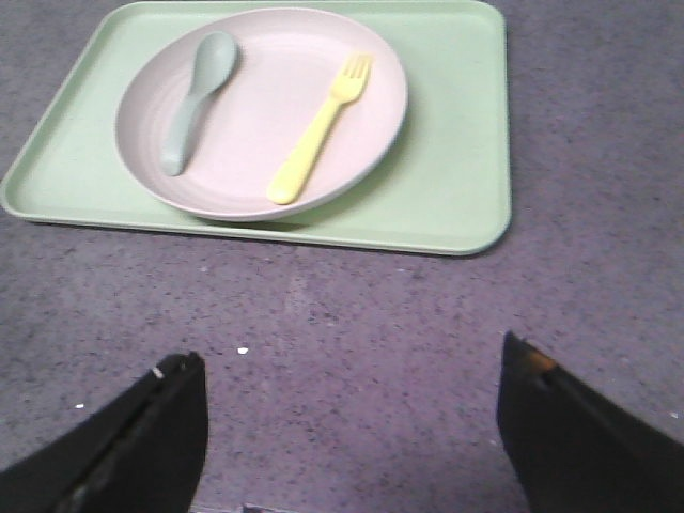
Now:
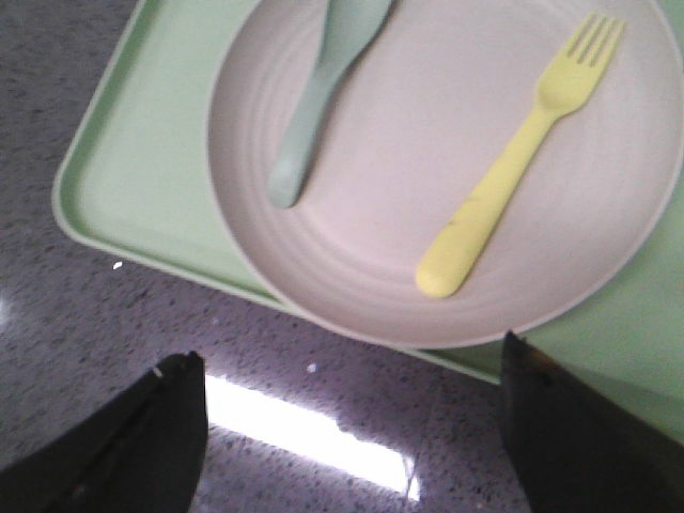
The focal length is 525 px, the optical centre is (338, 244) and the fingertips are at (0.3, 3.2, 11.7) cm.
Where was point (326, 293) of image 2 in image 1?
[209, 215]
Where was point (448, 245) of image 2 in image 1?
[285, 172]
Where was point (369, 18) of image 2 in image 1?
[222, 70]
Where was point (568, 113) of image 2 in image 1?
[350, 101]
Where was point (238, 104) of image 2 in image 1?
[136, 120]
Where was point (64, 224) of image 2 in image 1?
[10, 210]
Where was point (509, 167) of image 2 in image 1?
[318, 128]
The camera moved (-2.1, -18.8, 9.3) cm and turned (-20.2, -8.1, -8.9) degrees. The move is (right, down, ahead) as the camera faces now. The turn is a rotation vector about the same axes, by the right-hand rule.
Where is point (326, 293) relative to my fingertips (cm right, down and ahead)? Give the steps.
In image 1: (209, 215)
Lens distortion: small
Corrected for the turn = (209, 215) rotated by (20.2, 8.1, 8.9) degrees = (299, 5)
Parallax in y = 5 − 293 = -288 px
Pixels from centre = 5 − 244 = -239 px
Depth = (focal length × move down − pixels from centre × move ahead) / parallax = (525 × (-18.8) − (-239) × 9.3) / (-288) = (-9870 − (-2222.7)) / (-288) = -7647.3 / (-288) = 26.6 cm
Right of the camera = (x − centre x) × depth / focal length = (326 − 338) × 26.6 / 525 = -0.6 cm
Down from the camera = (y − centre y) × depth / focal length = (293 − 244) × 26.6 / 525 = 2.5 cm
From the fingertips = (right, down, depth) − fingertips = (-0.6, 2.5, 26.6) − (0.3, 3.2, 11.7) = (-0.9, -0.7, 14.9) cm
Would closing now pinch that exact spot? no
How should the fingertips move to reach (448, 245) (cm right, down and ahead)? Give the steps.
In image 1: (285, 172)
Lens distortion: small
Corrected for the turn = (285, 172) rotated by (20.2, 8.1, 8.9) degrees = (387, -37)
Parallax in y = -37 − 245 = -282 px
Pixels from centre = -37 − 244 = -281 px
Depth = (focal length × move down − pixels from centre × move ahead) / parallax = (525 × (-18.8) − (-281) × 9.3) / (-282) = (-9870 − (-2613.3)) / (-282) = -7256.7 / (-282) = 25.7 cm
Right of the camera = (x − centre x) × depth / focal length = (448 − 338) × 25.7 / 525 = 5.4 cm
Down from the camera = (y − centre y) × depth / focal length = (245 − 244) × 25.7 / 525 = 0.0 cm
From the fingertips = (right, down, depth) − fingertips = (5.4, 0.0, 25.7) − (0.3, 3.2, 11.7) = (5.1, -3.2, 14.0) cm
Would closing now pinch that exact spot? no
